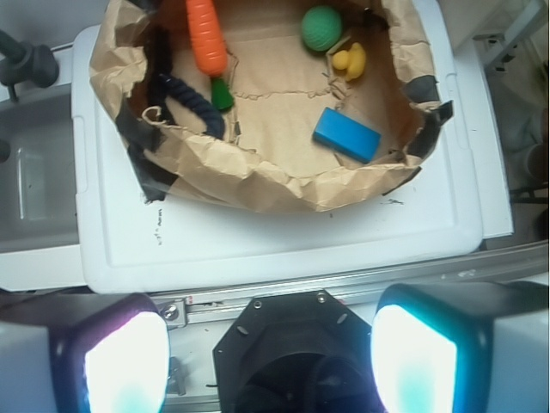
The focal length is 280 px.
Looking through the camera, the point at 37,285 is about 30.6 centimetres away.
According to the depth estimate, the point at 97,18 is 30.3 centimetres from the camera.
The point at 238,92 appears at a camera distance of 31.6 centimetres.
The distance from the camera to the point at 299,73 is 31.5 centimetres.
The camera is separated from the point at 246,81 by 31.7 centimetres.
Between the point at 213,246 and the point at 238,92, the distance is 17.3 centimetres.
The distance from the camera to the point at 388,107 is 29.1 centimetres.
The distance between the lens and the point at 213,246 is 29.8 centimetres.
